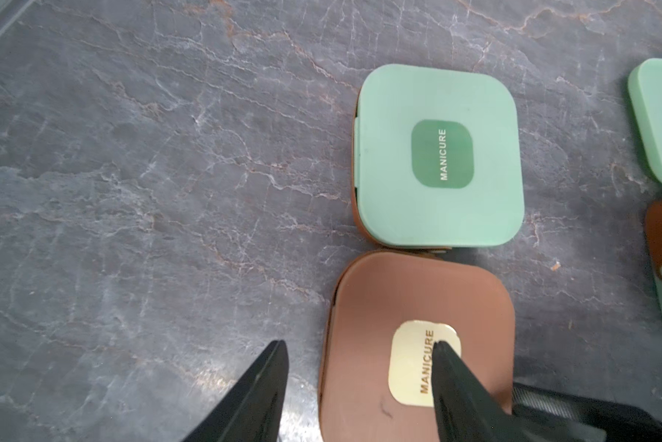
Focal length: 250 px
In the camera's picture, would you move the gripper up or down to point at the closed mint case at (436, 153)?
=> up
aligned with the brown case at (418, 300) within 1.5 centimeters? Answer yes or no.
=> No
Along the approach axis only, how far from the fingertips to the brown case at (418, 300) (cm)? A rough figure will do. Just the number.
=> 4
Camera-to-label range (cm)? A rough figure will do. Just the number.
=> 13
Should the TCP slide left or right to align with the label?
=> right
